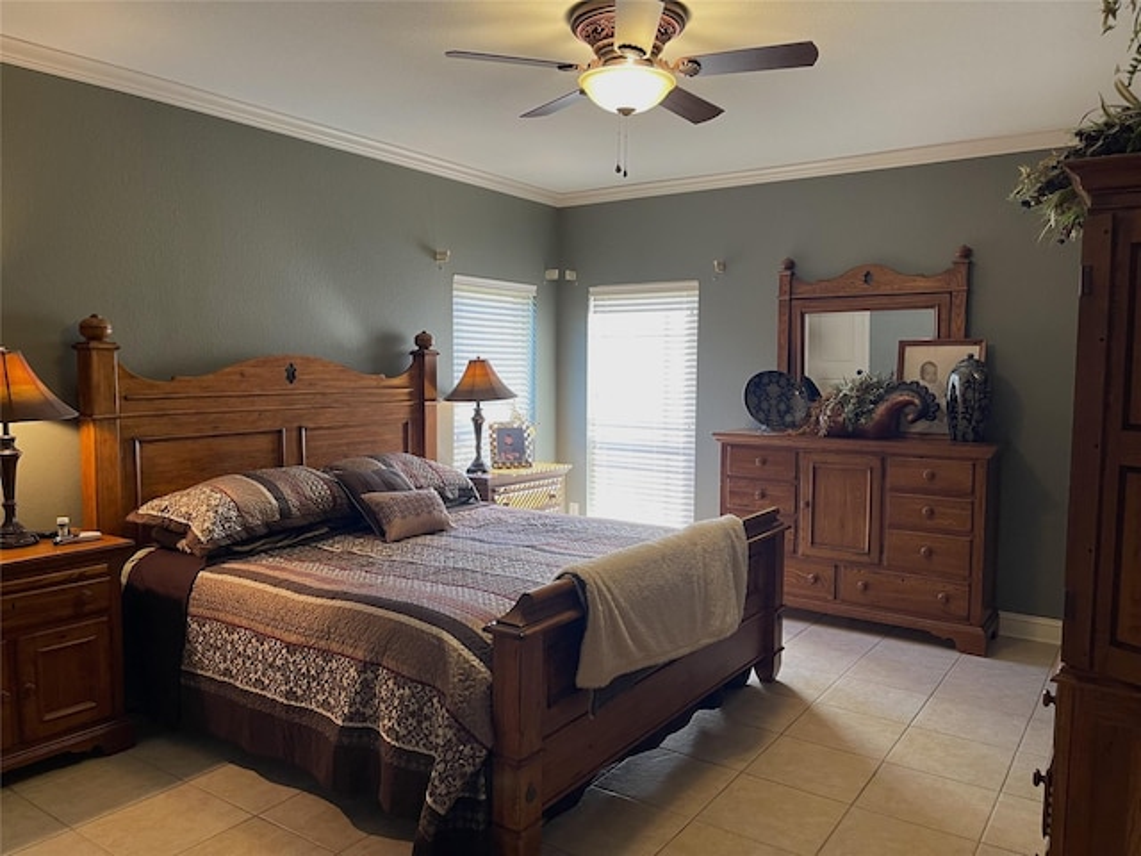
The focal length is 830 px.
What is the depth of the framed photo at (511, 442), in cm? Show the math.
Edges: (511, 421), (511, 469)
Actual size ~ 31.5 cm
Size in pixels = 469 - 421 = 48 px
Distance from the camera = focal length * actual size / size in pixels = 830 * 31.5 / 48 = 544.7 cm
